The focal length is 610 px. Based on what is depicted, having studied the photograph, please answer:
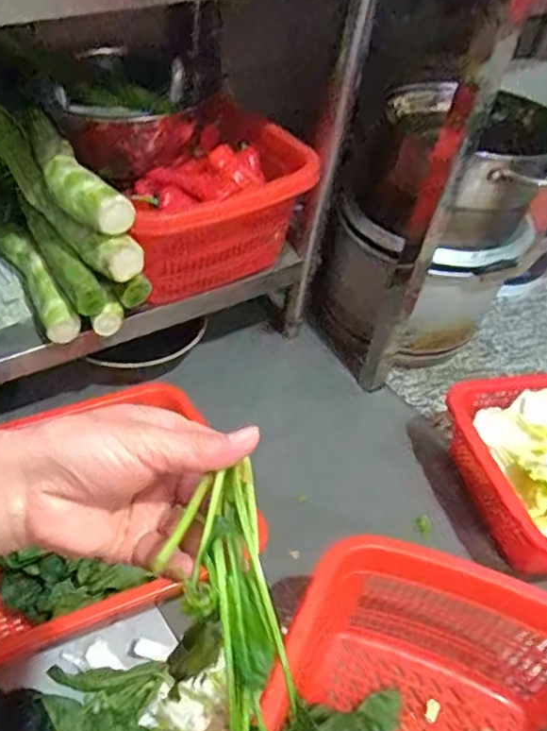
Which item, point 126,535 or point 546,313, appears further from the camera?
point 546,313

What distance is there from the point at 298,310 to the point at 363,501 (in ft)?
1.35

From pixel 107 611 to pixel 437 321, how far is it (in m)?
0.78

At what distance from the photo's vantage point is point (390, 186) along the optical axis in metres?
1.18

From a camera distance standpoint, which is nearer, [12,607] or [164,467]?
[164,467]

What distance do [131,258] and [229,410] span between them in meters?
0.34

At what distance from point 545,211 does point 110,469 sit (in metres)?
1.23

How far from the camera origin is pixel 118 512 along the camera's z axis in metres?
0.28

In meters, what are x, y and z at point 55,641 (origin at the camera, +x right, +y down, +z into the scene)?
(-0.284, 0.359, 0.714)

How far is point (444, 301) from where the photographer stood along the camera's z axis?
3.675 ft

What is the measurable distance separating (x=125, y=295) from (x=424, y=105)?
612 millimetres

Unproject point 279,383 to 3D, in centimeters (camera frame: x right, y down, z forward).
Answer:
(0.6, 4.1, 114.2)

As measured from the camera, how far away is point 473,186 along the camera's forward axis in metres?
1.02

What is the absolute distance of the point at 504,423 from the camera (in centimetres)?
97.7

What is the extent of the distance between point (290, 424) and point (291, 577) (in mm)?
298

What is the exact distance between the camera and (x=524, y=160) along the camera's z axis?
98.0 cm

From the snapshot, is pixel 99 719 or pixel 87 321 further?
pixel 87 321

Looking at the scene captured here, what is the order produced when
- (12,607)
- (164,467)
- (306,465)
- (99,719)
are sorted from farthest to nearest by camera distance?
(306,465) > (12,607) > (99,719) > (164,467)

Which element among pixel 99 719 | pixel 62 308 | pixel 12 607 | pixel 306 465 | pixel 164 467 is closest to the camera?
pixel 164 467

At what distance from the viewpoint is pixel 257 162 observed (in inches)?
42.14

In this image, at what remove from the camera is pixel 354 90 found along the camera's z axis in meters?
0.98

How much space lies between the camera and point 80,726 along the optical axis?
2.056 feet

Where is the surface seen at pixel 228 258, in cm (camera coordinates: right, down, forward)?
(-7.7, -16.2, 100.2)
